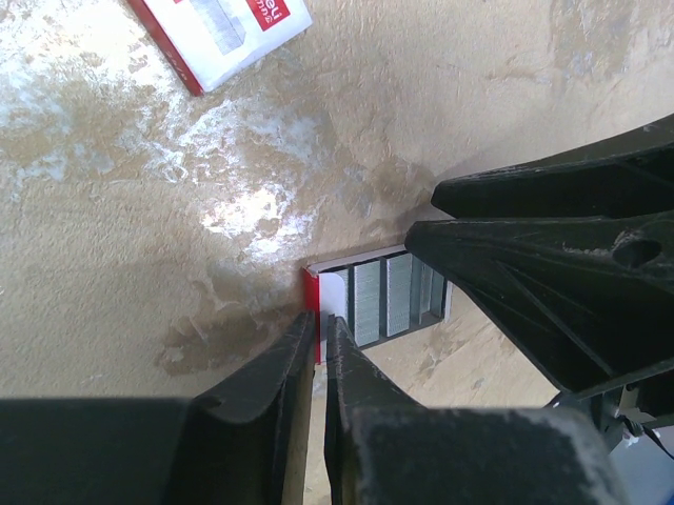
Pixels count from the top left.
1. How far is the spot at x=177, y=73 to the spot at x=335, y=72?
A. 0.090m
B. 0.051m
B.
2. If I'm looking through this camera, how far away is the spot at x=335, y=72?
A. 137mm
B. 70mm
A.
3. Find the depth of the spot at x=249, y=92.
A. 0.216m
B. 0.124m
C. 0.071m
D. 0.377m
B.
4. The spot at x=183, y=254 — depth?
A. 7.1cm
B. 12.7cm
B.
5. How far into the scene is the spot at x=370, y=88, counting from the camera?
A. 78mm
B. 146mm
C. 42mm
B.
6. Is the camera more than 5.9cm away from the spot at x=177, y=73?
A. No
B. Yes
B.
